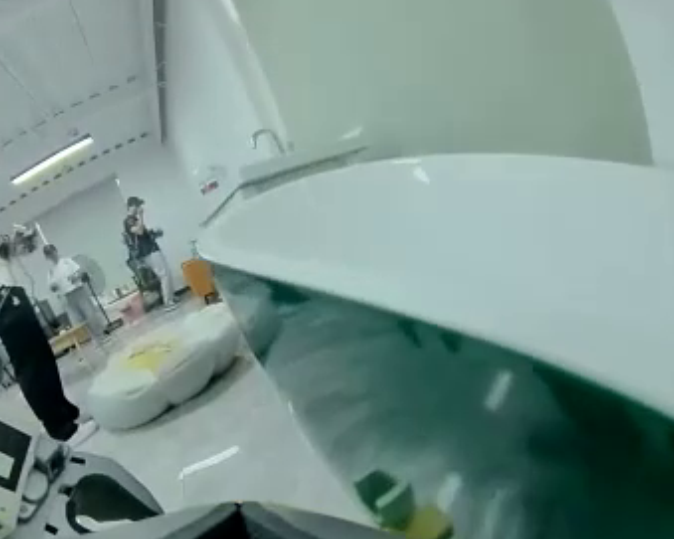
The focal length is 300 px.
the point at column 104, row 440 camera range - 928 mm.
the point at column 132, row 249 compared to the point at column 199, row 327, nearer - The point at column 199, row 327.
depth of the point at column 26, row 452 - 115 mm.
measured depth of the point at column 291, row 136 - 1698 mm.
the point at column 492, row 271 distance to camera - 654 mm.
